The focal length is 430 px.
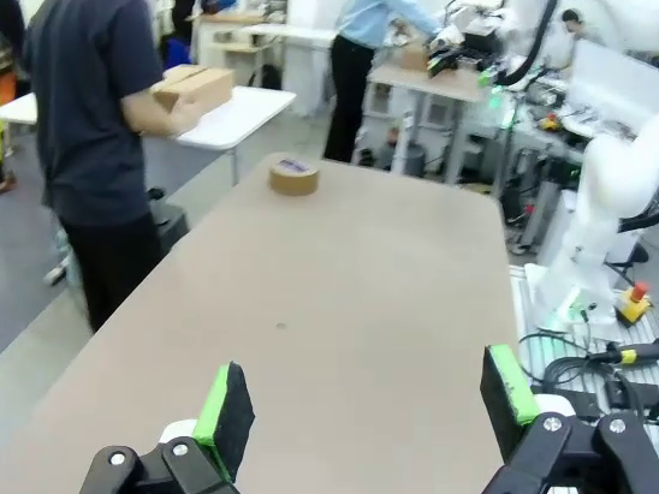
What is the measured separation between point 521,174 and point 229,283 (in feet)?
7.819

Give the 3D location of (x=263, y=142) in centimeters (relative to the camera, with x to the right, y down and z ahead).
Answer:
(-52.1, -82.8, 334.6)

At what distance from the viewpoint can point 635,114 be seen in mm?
1773

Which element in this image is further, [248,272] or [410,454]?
[248,272]

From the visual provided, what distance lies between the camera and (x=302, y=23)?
132.47 inches

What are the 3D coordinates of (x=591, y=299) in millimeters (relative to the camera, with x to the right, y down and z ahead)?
(573, 115, 828)

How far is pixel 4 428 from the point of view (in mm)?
1137

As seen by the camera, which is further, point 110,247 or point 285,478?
point 110,247

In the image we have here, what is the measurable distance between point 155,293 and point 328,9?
11.459ft

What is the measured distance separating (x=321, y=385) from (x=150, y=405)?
218 mm

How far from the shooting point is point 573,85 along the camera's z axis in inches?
77.95

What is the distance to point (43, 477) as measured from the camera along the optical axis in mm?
366

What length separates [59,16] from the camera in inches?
25.82

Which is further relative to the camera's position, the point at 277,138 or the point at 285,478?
the point at 277,138

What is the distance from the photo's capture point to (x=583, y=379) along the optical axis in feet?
2.388

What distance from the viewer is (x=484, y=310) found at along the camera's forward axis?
2.244 ft

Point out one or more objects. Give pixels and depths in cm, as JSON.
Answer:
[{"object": "tape roll", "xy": [294, 177], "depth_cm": 89.2}]

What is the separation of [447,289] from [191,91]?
3.169 feet
